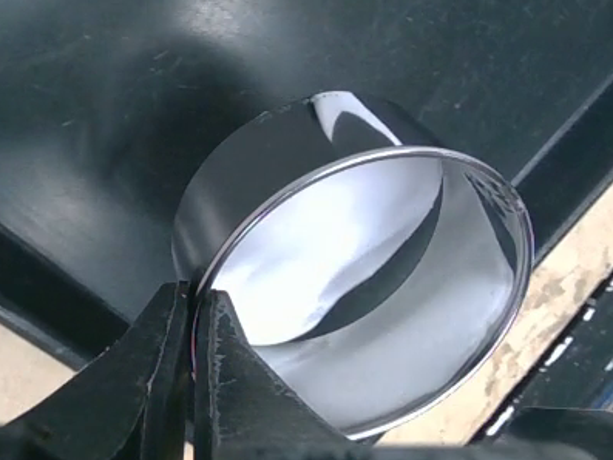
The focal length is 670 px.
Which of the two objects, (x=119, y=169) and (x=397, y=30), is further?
(x=397, y=30)

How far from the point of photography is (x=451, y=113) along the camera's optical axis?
0.25 metres

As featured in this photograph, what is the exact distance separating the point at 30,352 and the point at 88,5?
0.11 metres

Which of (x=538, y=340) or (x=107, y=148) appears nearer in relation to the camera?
(x=107, y=148)

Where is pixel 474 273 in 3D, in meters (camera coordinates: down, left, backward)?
(0.010, -0.040, -0.165)

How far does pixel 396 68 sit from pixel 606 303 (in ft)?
0.64

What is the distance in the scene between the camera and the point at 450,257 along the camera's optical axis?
0.554ft

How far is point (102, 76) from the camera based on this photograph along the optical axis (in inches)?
7.07

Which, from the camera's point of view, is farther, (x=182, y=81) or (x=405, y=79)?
(x=405, y=79)

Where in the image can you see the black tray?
(31, 47)

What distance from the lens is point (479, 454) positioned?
3.5 centimetres

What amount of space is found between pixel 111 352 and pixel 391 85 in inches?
6.37

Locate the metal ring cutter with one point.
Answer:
[254, 170]

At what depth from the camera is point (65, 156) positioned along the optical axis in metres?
0.18

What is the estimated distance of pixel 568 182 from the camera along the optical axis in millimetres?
280

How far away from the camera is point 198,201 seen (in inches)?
5.58

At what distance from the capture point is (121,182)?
19.5 centimetres

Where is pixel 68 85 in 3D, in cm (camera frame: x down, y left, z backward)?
(-4.0, 6.6, -17.6)
